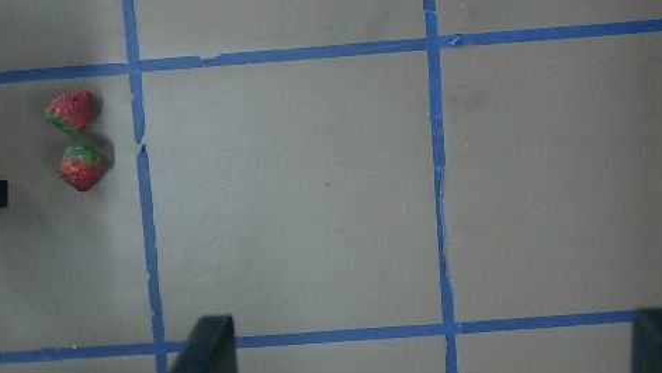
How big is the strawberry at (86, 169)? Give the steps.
Actual size ≈ 3.4 cm
Opposite edges: (63, 154), (101, 179)
Apparent size = √((101 - 63)² + (179 - 154)²) = 45 px
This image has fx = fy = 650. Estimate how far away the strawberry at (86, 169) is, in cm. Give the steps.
Depth = focal length × actual size / apparent size = 650 × 3.4 / 45 = 49.1 cm
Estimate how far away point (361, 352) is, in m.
0.544
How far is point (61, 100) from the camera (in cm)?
51.0
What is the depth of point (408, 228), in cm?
53.6
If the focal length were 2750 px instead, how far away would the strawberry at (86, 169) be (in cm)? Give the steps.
Depth = focal length × actual size / apparent size = 2750 × 3.4 / 45 = 207.8 cm
